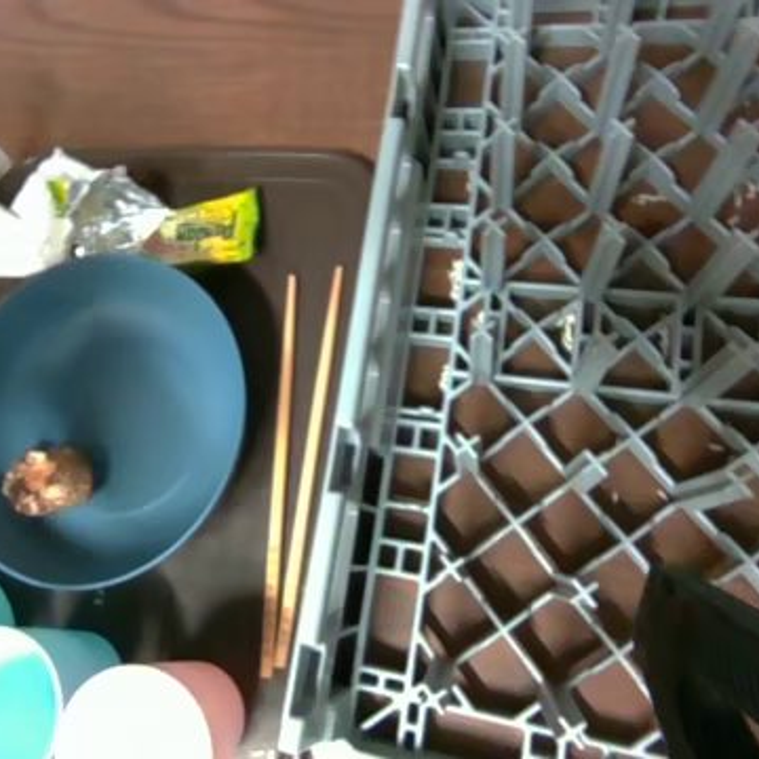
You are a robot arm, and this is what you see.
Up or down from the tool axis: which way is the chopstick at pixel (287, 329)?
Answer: Move the gripper down.
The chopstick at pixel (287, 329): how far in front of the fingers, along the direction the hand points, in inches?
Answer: That'd be 13.1 inches.
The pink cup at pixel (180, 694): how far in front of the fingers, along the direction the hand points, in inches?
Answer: That'd be 5.9 inches.
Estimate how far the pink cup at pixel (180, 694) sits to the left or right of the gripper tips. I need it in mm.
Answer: I'd say 51 millimeters left.
